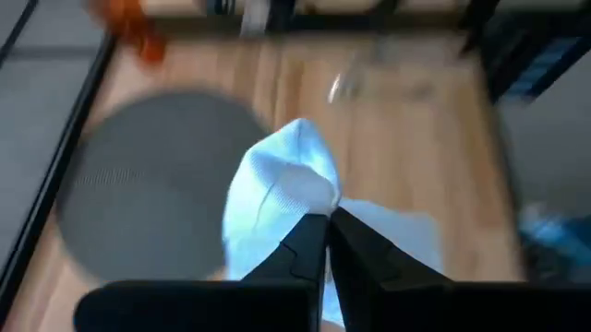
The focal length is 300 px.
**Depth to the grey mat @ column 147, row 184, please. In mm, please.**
503 millimetres

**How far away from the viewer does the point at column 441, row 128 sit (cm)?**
51.4 centimetres

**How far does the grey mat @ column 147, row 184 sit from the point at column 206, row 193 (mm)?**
106 millimetres

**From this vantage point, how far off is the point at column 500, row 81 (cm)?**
56.8 centimetres

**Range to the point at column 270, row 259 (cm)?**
6.6 centimetres

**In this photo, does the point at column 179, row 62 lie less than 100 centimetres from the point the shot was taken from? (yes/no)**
Yes

